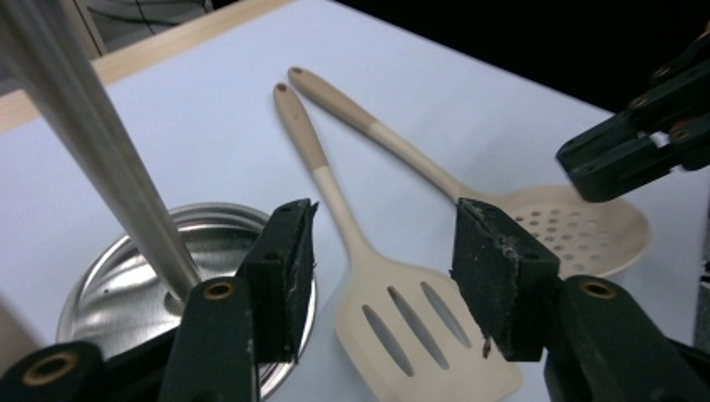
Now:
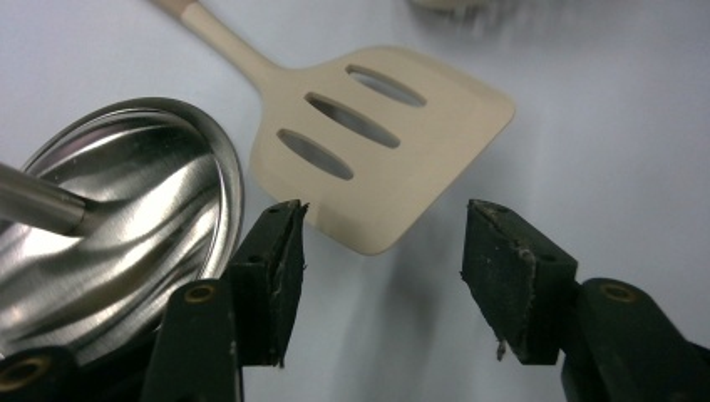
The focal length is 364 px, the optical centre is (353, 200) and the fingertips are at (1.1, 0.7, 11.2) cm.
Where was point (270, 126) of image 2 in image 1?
[354, 296]
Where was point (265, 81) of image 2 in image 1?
[359, 256]
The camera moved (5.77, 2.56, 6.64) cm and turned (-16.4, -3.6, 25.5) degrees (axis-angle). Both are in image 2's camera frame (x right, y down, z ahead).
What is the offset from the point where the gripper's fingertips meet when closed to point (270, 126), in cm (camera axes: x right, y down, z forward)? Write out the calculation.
Match in image 1: (354, 296)
Lens distortion: small
Without the rotation = (354, 296) rotated by (16.4, 3.6, -25.5) degrees = (394, 179)
Disparity in x = 394 − 270 = 124 px
Pixels from centre = 394 − 353 = 41 px
Depth = (focal length × move right − pixels from centre × move ahead) ÷ disparity = (364 × 5.77 − 41 × 6.64) ÷ 124 = (2100.28 − 272.24) ÷ 124 = 1828.04 ÷ 124 = 14.7 cm
Right of the camera = (x − centre x) × depth ÷ focal length = (270 − 353) × 14.7 ÷ 364 = -3.4 cm
Down from the camera = (y − centre y) × depth ÷ focal length = (126 − 200) × 14.7 ÷ 364 = -3.0 cm
From the fingertips = (right, down, depth) − fingertips = (-3.4, -3.0, 14.7) − (1.1, 0.7, 11.2) = (-4.5, -3.7, 3.5) cm
Is that point where the fingertips would close? no
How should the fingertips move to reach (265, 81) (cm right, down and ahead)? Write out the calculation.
Match in image 1: (359, 256)
Lens distortion: small
Without the rotation = (359, 256) rotated by (16.4, 3.6, -25.5) degrees = (382, 141)
Disparity in x = 382 − 265 = 117 px
Pixels from centre = 382 − 353 = 29 px
Depth = (focal length × move right − pixels from centre × move ahead) ÷ disparity = (364 × 5.77 − 29 × 6.64) ÷ 117 = (2100.28 − 192.56) ÷ 117 = 1907.72 ÷ 117 = 16.3 cm
Right of the camera = (x − centre x) × depth ÷ focal length = (265 − 353) × 16.3 ÷ 364 = -3.9 cm
Down from the camera = (y − centre y) × depth ÷ focal length = (81 − 200) × 16.3 ÷ 364 = -5.3 cm
From the fingertips = (right, down, depth) − fingertips = (-3.9, -5.3, 16.3) − (1.1, 0.7, 11.2) = (-5.0, -6.0, 5.1) cm
Is that point where the fingertips would close? no
